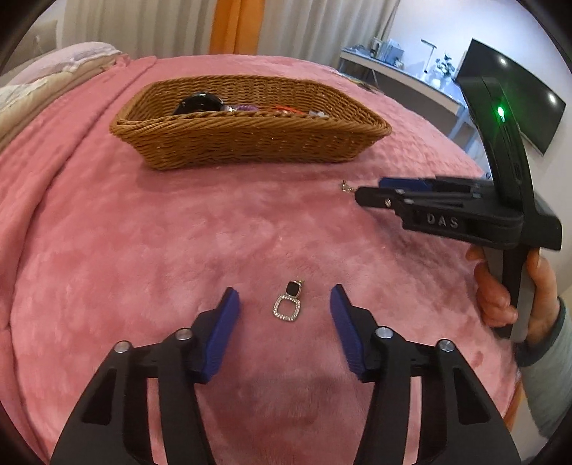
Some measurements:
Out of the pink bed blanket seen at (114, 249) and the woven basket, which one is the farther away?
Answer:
woven basket
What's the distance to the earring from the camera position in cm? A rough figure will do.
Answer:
13
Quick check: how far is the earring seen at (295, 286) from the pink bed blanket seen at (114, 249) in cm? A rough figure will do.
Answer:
13
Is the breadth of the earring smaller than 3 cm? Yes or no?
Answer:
Yes
